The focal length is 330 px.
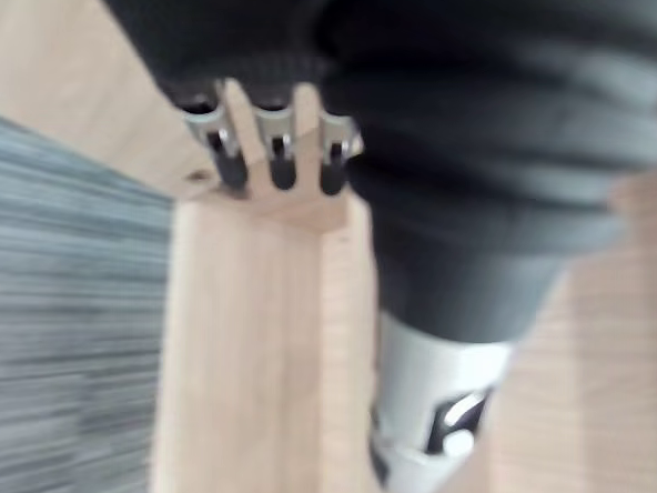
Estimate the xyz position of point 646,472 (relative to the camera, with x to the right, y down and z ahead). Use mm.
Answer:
(399, 284, 400)

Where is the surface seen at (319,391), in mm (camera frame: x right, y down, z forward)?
(-23, 340, 781)

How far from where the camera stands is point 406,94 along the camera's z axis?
7.2cm

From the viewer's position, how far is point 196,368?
0.588 meters

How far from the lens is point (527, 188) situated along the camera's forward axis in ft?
0.256

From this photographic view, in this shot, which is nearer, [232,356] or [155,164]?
[155,164]

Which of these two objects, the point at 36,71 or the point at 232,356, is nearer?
the point at 36,71

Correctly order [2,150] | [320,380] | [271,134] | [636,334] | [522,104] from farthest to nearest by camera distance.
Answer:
[320,380], [2,150], [636,334], [271,134], [522,104]

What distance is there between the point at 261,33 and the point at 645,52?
0.243 feet

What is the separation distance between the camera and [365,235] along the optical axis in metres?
0.362

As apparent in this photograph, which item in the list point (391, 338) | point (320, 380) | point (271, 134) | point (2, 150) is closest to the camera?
point (391, 338)

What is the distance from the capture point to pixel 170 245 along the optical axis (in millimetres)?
649

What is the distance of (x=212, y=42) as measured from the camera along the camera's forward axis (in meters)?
0.060

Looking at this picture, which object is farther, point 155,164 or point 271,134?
point 155,164

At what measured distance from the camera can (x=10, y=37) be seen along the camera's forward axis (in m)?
0.323

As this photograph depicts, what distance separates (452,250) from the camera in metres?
0.091

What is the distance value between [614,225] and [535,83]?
0.047 metres

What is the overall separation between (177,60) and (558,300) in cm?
57.8

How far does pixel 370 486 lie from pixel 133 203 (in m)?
0.581

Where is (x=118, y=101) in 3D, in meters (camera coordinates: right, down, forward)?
(-0.238, -0.164, 0.390)

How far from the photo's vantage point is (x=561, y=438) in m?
0.466

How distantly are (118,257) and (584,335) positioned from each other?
740 millimetres

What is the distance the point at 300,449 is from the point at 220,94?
2.562 feet
